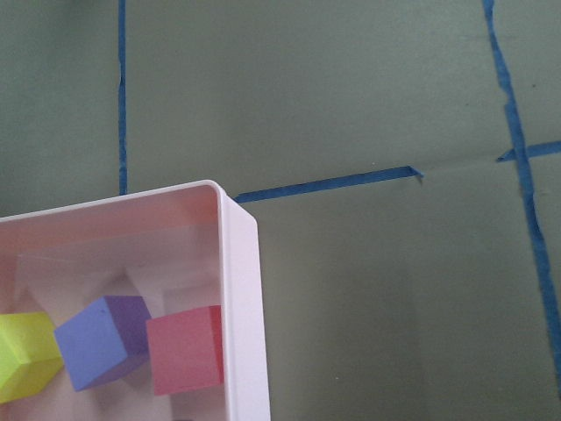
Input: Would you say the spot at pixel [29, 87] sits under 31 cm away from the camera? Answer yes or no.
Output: No.
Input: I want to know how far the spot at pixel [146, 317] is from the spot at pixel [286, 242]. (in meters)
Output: Somewhere around 0.160 m.
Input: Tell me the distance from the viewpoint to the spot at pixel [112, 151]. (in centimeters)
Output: Maybe 47.1 cm.
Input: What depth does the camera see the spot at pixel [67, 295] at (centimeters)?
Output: 45.0 cm from the camera.
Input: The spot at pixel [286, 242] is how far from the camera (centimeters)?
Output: Around 39.0 cm.
